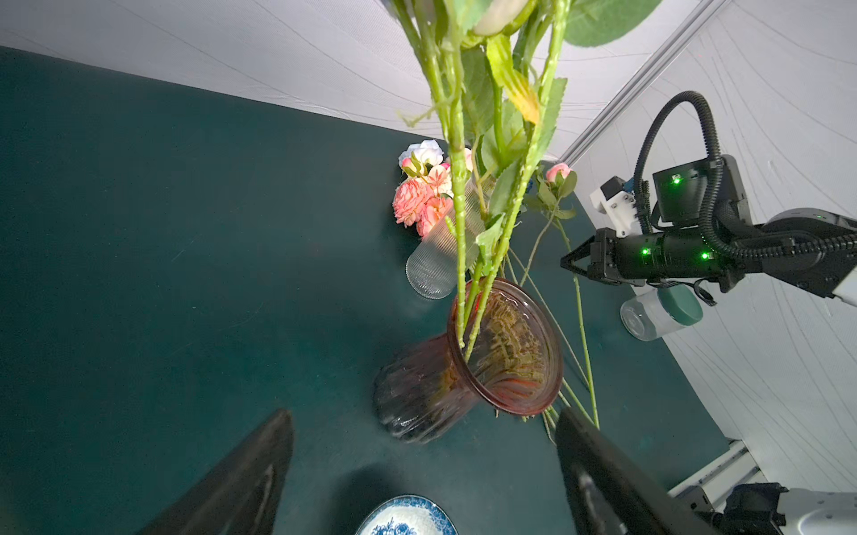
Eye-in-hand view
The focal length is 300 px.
Were both items moved onto the same ray from the camera without changing their distances, which would be the occluder, the coral bloom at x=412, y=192 or the vase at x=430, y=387?
Answer:
the vase
To focus on the vase instead of the coral bloom, should a photographer set the lens farther or nearer?
Answer:
nearer
